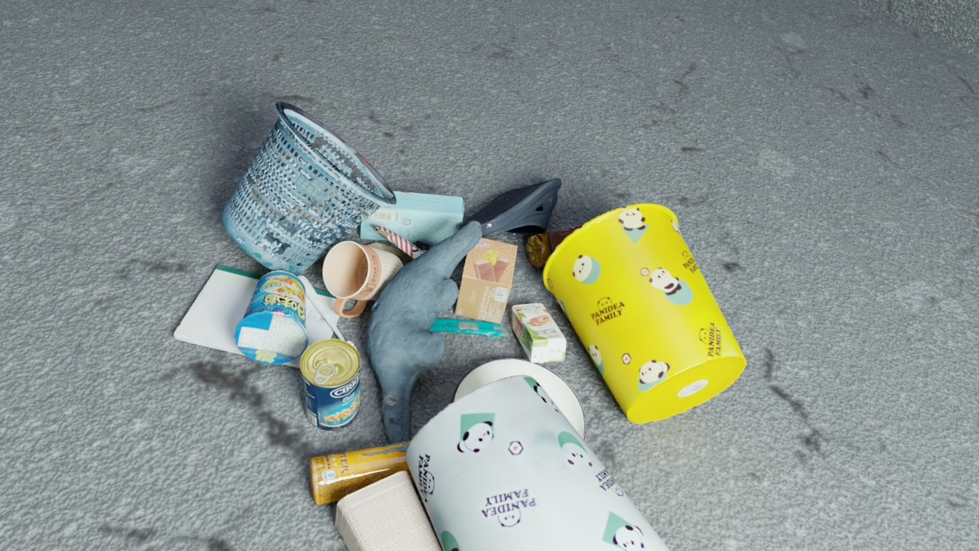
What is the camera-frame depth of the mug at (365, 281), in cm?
106.3
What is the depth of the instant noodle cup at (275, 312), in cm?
99.5
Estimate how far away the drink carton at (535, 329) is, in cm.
106.7
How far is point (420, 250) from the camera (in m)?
1.171
